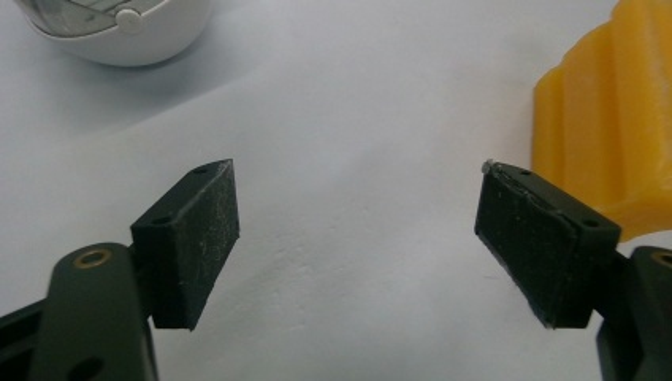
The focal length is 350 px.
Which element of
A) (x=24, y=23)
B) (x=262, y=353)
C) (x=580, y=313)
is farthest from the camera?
(x=24, y=23)

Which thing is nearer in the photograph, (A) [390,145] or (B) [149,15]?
(B) [149,15]

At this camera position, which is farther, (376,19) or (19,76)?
(376,19)

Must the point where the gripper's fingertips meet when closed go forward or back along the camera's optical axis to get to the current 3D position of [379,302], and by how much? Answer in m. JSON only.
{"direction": "forward", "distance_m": 0.045}

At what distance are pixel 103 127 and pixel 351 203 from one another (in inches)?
5.10

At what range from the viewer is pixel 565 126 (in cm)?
17.4

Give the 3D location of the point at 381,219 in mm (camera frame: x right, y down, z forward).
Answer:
(22, 14, 169)

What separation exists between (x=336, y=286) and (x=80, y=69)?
0.581 ft

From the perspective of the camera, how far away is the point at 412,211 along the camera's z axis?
0.173 metres

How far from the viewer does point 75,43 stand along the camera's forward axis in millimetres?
148

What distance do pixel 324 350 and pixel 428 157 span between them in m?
0.110

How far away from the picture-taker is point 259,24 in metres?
0.211

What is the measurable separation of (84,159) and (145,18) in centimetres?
7.3

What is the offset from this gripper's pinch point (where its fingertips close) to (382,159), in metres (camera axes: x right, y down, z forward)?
(0.020, -0.012, 0.076)

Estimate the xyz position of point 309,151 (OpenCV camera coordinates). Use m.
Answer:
(-0.014, -0.020, 0.180)

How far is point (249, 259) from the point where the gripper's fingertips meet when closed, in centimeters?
7.3

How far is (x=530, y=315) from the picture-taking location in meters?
0.159

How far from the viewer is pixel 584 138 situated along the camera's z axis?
15.7 centimetres

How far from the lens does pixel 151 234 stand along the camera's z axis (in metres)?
0.071

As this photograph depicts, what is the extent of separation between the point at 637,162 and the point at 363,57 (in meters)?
0.146

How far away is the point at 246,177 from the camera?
0.170m

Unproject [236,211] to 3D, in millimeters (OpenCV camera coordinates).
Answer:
(-32, 7, 110)

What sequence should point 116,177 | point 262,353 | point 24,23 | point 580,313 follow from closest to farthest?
point 580,313 → point 262,353 → point 116,177 → point 24,23

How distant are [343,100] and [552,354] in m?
0.161

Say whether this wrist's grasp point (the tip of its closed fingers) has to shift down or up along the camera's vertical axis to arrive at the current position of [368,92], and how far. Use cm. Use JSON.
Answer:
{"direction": "up", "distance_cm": 5.2}

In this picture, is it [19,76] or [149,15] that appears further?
[19,76]

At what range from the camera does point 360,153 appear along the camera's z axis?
18.3cm
